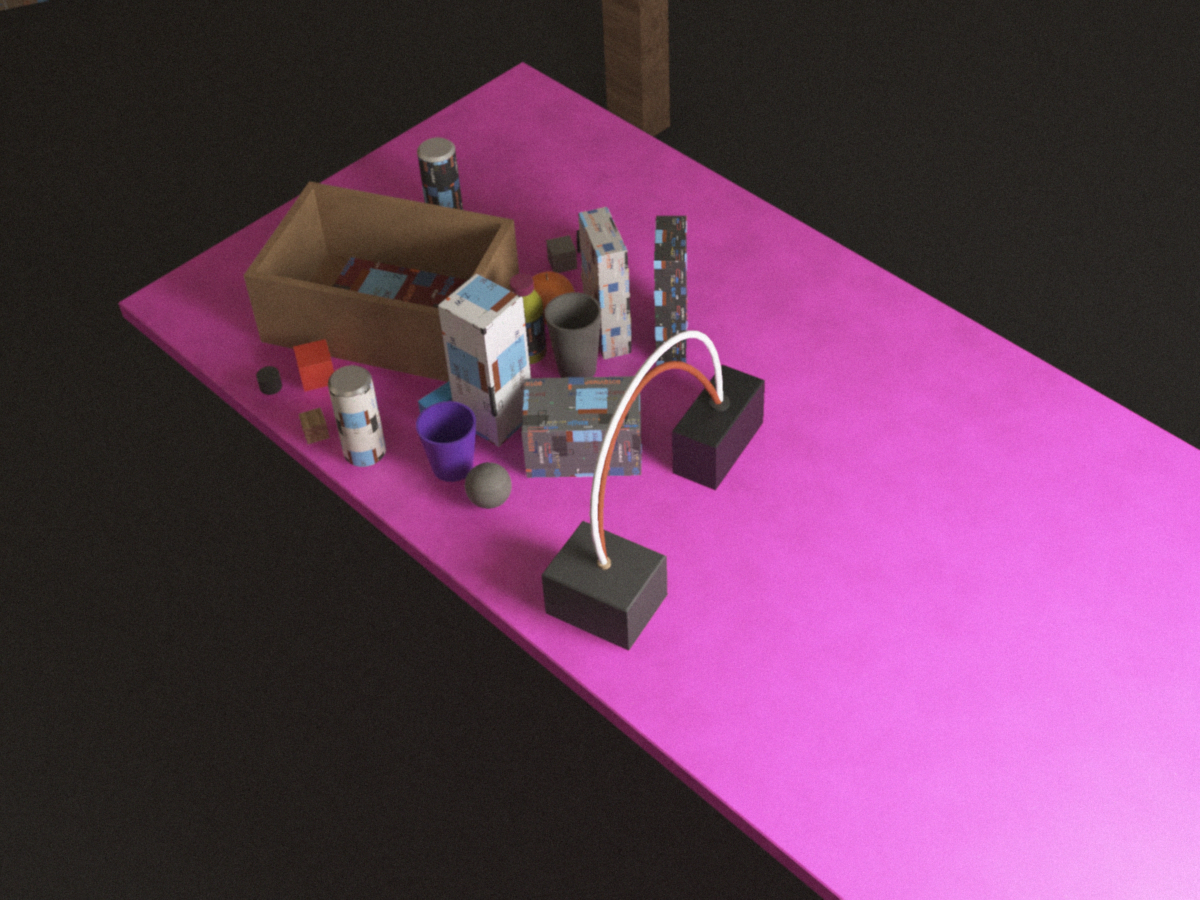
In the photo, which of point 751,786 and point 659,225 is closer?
point 751,786

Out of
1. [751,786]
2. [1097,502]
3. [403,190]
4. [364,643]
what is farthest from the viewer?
[364,643]

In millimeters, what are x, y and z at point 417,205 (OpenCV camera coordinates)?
(-246, -329, 2270)

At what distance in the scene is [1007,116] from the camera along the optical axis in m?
3.869

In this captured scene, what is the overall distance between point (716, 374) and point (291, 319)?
0.586m

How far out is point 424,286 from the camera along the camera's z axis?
90.77 inches

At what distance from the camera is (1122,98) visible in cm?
389.6

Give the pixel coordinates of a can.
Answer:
(357, 415)

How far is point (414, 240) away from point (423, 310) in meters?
0.219

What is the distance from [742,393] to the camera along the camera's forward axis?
6.764ft

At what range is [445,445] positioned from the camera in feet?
6.650

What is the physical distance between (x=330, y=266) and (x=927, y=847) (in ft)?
3.837

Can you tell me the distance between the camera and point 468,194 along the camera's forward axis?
2.471 metres

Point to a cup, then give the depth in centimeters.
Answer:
(574, 333), 212.0 centimeters

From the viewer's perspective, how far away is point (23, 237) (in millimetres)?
3728

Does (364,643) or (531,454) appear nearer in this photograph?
(531,454)

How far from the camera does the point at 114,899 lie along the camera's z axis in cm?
262.9

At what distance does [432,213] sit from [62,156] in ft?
6.496

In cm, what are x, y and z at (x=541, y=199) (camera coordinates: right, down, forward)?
(-8.5, -36.5, 245.6)
